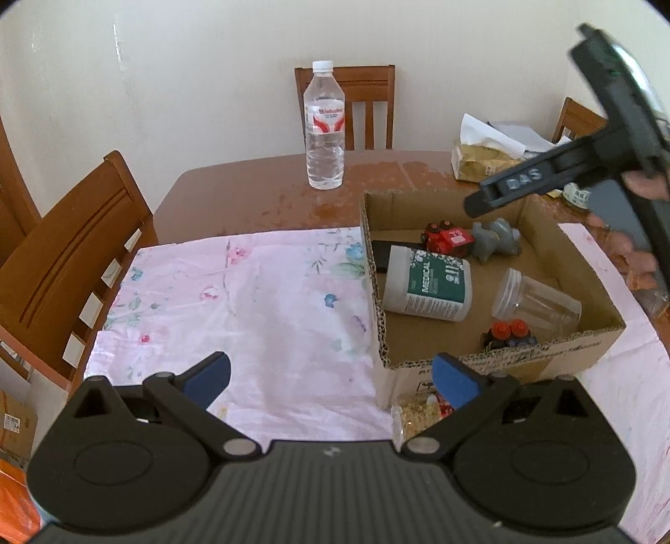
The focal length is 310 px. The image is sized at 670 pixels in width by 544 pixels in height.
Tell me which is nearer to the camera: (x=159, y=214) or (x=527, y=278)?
(x=527, y=278)

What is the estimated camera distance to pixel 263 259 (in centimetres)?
39.1

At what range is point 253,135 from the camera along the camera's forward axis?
1.169 metres

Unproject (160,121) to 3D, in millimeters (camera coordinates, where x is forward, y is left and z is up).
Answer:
(1056, 729, 682)

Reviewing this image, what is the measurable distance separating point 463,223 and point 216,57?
1.126m

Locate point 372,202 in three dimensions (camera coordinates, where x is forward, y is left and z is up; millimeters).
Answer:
(381, -50, 99)

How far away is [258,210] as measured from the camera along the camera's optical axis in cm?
48.5

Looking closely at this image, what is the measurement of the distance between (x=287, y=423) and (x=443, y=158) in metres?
0.604

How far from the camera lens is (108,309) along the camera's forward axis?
340mm

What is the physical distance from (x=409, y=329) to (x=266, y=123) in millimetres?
1147

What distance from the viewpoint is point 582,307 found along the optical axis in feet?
0.874

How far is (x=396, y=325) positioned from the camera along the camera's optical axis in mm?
299

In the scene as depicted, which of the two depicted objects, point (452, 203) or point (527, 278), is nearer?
point (527, 278)

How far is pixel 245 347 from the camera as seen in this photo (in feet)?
0.978

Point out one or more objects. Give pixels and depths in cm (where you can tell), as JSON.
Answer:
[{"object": "red toy truck", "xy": [448, 241], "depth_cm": 34.5}, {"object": "brown table", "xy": [251, 197], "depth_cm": 51.7}, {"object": "full water bottle", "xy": [324, 126]}, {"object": "grey figurine", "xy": [496, 243], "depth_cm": 33.6}, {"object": "pink floral cloth", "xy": [234, 318], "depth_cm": 32.5}, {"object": "open cardboard box", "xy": [594, 335], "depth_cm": 19.3}]

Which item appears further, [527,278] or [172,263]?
[172,263]

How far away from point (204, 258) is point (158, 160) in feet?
3.667

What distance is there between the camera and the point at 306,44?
36.45 inches
